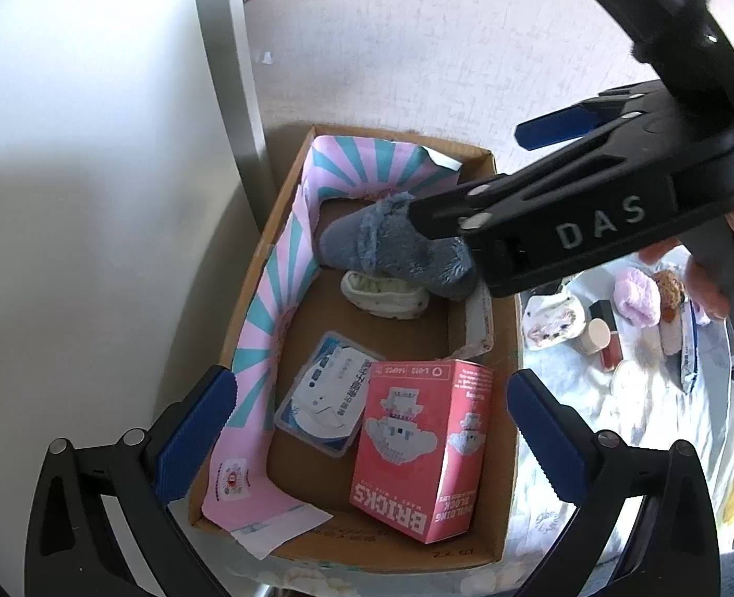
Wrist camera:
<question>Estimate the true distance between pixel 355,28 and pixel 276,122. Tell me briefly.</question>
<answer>Around 12.8 cm, point to point.</answer>
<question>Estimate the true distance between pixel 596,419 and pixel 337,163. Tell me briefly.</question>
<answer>Around 39.8 cm, point to point.</answer>
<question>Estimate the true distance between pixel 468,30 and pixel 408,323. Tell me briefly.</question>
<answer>Around 26.9 cm, point to point.</answer>
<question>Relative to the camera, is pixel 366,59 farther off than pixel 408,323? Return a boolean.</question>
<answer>False</answer>
